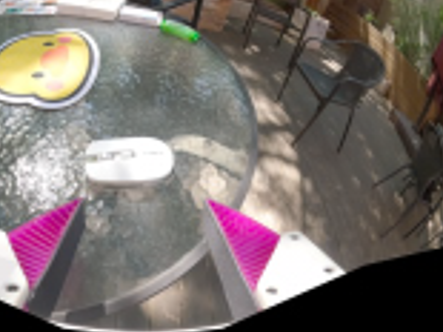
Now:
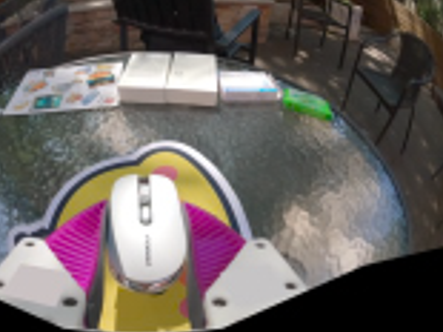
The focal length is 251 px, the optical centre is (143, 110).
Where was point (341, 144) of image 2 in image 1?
[195, 53]
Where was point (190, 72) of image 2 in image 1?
[104, 2]
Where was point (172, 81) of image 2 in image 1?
[90, 4]
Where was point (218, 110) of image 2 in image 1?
[113, 23]
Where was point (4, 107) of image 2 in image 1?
out of view
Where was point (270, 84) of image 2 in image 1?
[155, 16]
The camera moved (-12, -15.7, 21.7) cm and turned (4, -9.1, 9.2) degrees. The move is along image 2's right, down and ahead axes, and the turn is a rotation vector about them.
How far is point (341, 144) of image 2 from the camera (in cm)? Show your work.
Match in image 1: (195, 53)
Lens distortion: too large to triangulate
Depth ≈ 27.6 cm
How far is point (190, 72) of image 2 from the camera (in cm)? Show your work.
Match in image 1: (104, 2)
Lens distortion: too large to triangulate
Depth ≈ 39.7 cm
